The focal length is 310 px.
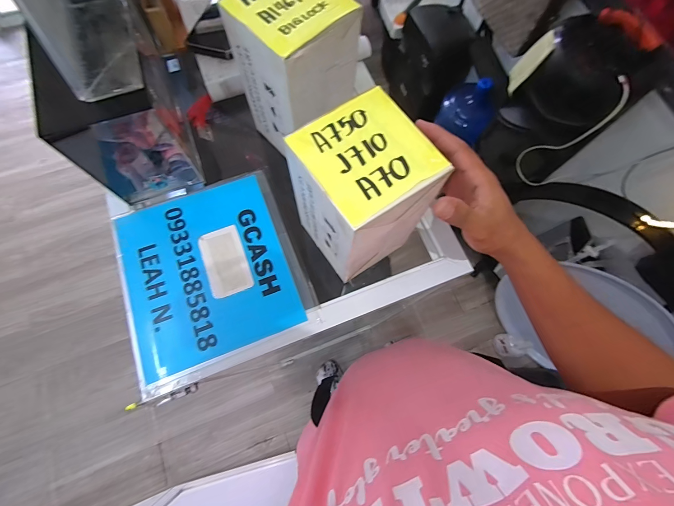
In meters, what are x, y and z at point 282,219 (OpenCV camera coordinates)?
(-0.071, -0.044, 0.399)

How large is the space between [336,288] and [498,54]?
135.0 centimetres

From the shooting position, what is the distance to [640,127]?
2.819ft

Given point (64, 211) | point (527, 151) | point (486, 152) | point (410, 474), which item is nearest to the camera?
point (410, 474)

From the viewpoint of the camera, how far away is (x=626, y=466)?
166 mm

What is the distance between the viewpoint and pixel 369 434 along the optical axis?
269mm

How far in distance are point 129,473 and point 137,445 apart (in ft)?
0.295

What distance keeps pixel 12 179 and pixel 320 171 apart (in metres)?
1.924

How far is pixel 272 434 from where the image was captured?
48.65 inches

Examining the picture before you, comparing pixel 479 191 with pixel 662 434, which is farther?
pixel 479 191

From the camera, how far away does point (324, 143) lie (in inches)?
9.25

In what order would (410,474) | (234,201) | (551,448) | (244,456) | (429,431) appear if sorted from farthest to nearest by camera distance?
(244,456) > (234,201) > (429,431) > (410,474) > (551,448)

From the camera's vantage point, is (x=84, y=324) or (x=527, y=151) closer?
(x=527, y=151)

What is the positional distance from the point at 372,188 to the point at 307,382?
48.97 inches

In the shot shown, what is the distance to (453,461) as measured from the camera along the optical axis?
206mm

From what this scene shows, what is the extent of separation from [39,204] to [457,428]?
2.016 meters

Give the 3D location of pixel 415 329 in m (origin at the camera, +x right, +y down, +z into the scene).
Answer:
(0.352, 0.344, 1.383)

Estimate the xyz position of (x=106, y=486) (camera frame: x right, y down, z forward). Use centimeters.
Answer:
(-82.2, 83.3, 109.4)

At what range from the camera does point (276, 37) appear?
0.263 meters

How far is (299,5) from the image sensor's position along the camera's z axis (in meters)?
0.273

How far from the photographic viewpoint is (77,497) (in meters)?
1.074

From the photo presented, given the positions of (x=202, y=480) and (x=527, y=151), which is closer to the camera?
(x=527, y=151)

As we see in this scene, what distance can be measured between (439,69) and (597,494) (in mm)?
1480
